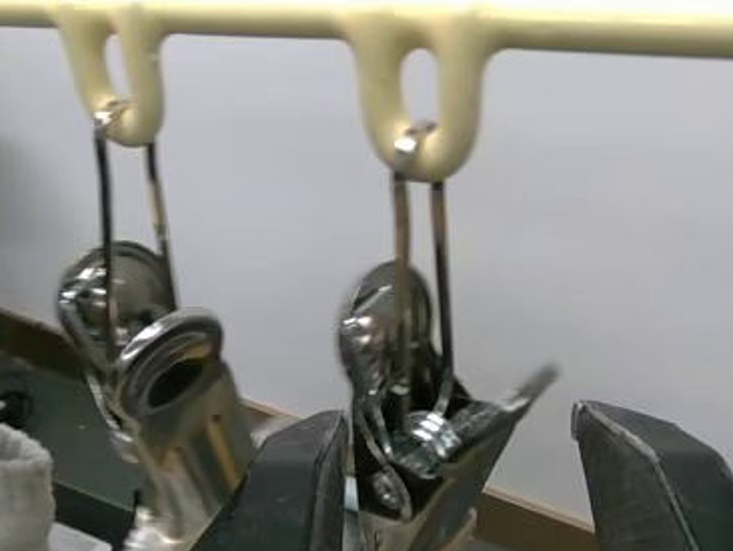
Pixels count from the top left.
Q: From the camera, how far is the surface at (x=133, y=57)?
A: The depth is 151 millimeters.
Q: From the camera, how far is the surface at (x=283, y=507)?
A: The depth is 75 millimeters.
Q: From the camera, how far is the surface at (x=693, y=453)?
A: The depth is 78 millimeters.
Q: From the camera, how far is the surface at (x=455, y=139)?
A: The depth is 134 millimeters.
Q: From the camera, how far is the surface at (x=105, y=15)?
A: The depth is 146 millimeters.
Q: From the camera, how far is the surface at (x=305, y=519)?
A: The depth is 74 millimeters.
